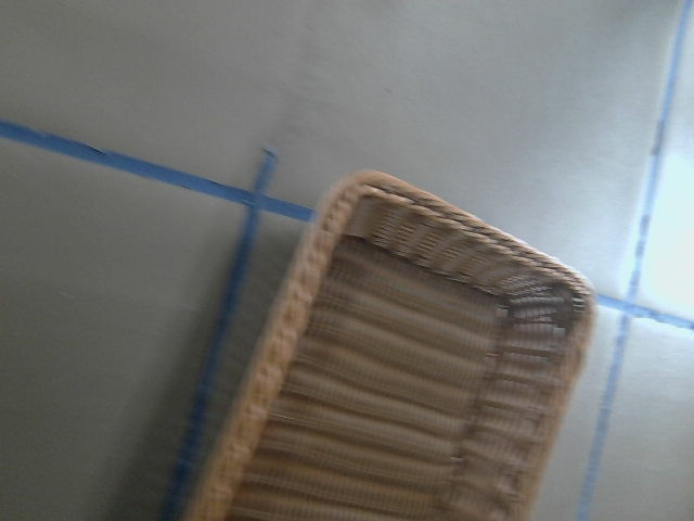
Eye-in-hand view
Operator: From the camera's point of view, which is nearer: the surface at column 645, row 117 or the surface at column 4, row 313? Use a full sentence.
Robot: In the comparison between the surface at column 645, row 117 and the surface at column 4, row 313, the closer to the camera is the surface at column 4, row 313.
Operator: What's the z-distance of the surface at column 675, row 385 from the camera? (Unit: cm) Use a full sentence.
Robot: The distance between the camera and the surface at column 675, row 385 comes out to 61.4 cm.
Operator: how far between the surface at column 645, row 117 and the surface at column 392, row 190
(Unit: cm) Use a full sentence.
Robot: The segment joining the surface at column 645, row 117 and the surface at column 392, row 190 has a length of 42.8 cm.
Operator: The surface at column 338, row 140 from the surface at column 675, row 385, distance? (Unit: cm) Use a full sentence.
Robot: In the real scene, the surface at column 338, row 140 and the surface at column 675, row 385 are separated by 52.5 cm, point to point.
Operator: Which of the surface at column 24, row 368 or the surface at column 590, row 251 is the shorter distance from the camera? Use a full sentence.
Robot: In the comparison between the surface at column 24, row 368 and the surface at column 590, row 251, the closer to the camera is the surface at column 24, row 368.
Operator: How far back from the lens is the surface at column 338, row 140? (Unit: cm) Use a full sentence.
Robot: The surface at column 338, row 140 sits 39.0 cm from the camera.
